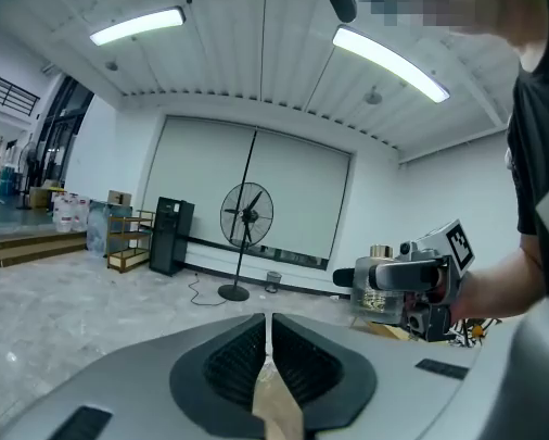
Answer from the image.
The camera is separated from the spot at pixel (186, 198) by two hundred fifty-four centimetres.
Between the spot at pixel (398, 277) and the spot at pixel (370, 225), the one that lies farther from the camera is the spot at pixel (370, 225).
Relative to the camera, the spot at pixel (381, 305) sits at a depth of seventeen centimetres.
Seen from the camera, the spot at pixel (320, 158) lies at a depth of two hundred eighty centimetres.
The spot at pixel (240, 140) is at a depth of two hundred sixty-five centimetres.
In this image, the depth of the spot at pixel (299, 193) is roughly two hundred seventy-five centimetres.
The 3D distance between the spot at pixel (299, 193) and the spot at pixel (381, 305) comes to two hundred sixty-five centimetres.
